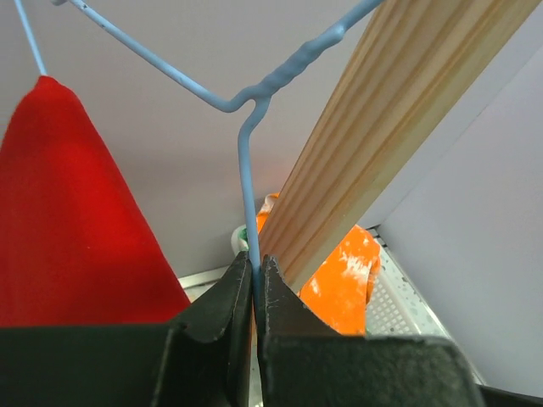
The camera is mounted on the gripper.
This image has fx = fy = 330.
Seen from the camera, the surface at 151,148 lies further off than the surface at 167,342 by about 324 mm.
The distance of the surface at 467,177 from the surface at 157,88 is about 635 mm.
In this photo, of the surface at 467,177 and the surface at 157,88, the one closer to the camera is the surface at 157,88.
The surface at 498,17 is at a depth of 100 mm.
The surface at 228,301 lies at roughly 90 mm from the camera.
